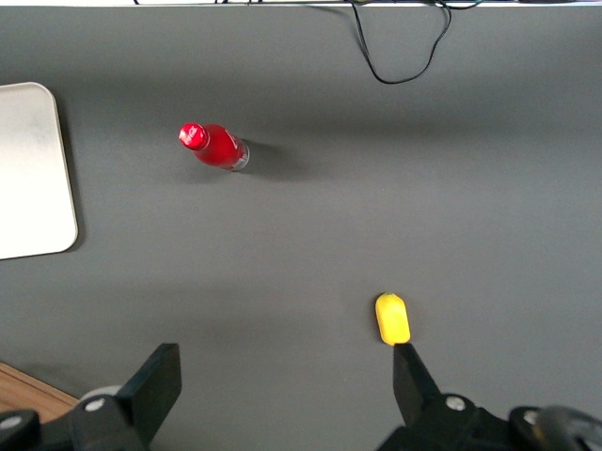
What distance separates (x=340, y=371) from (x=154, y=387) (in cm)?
56.3

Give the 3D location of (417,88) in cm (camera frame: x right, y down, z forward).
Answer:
(17.2, -21.0, 58.5)

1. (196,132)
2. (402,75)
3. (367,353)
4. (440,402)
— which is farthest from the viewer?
(367,353)

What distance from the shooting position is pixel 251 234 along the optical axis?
610mm

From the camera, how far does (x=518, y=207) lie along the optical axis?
23.88 inches

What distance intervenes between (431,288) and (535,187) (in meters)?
0.233

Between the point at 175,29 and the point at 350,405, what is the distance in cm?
67.4

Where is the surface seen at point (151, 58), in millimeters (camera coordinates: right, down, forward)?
(-239, -254, 581)

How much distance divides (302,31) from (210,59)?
149 millimetres

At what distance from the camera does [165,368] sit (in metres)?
0.128

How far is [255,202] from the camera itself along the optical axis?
23.77 inches

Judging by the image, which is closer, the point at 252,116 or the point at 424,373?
the point at 424,373

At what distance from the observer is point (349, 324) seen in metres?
0.625

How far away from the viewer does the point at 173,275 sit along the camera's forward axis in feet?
2.030

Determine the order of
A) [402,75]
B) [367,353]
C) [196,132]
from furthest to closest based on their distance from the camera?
[367,353], [402,75], [196,132]

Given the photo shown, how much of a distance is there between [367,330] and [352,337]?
0.093 ft

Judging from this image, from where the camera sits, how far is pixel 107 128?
594mm

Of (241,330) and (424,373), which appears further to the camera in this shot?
(241,330)

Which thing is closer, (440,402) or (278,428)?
(440,402)

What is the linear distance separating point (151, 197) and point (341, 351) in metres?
0.405

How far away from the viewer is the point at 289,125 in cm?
59.1

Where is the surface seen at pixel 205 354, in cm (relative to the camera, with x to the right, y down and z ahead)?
(-17.2, 22.5, 63.6)

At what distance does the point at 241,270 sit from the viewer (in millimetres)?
618
